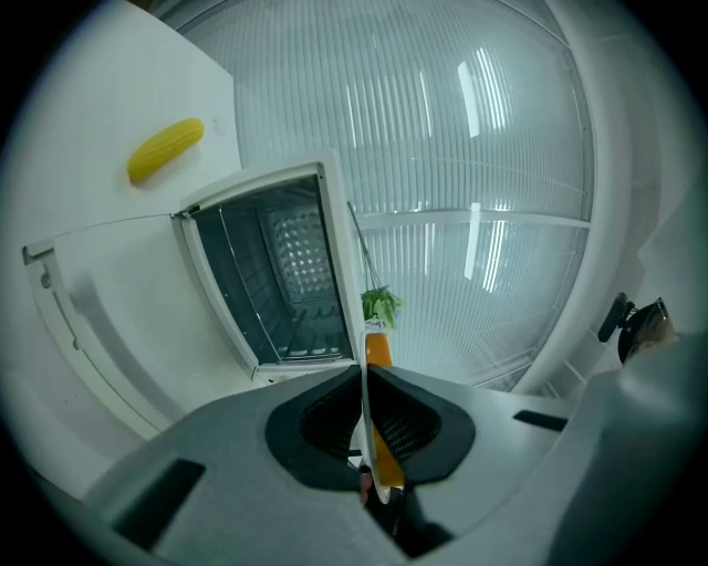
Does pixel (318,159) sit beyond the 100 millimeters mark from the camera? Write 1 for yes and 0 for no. 1
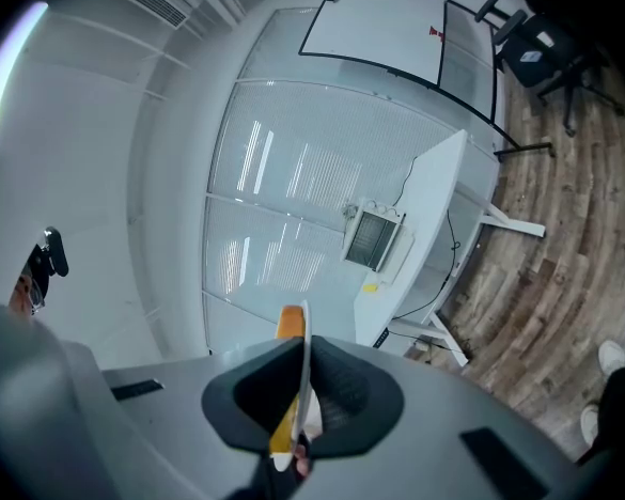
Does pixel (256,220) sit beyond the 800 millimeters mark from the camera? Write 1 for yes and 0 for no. 1
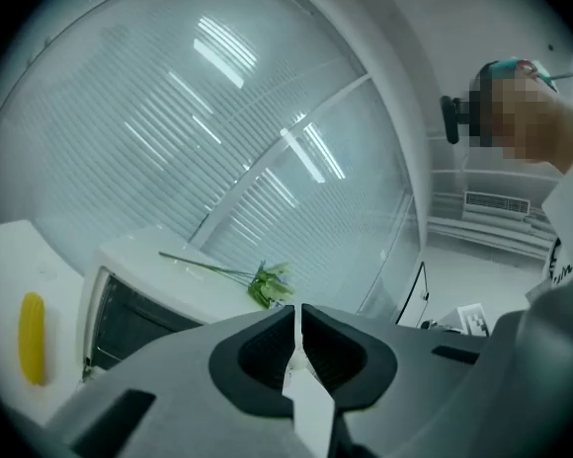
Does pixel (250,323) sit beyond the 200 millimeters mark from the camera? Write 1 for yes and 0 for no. 0
